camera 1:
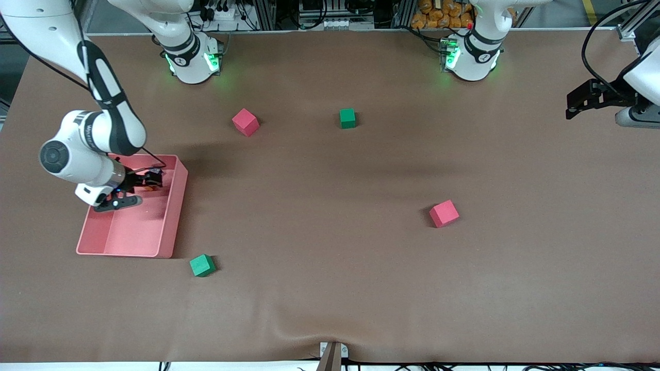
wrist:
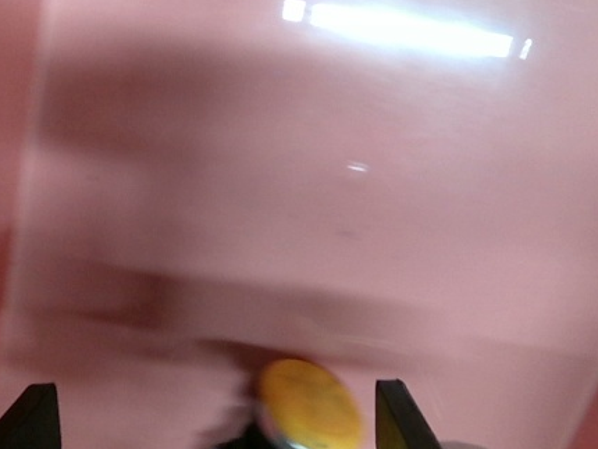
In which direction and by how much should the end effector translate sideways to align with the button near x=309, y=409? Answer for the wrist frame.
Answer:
right 3.0 cm
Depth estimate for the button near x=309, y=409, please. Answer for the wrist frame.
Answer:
18.1 cm
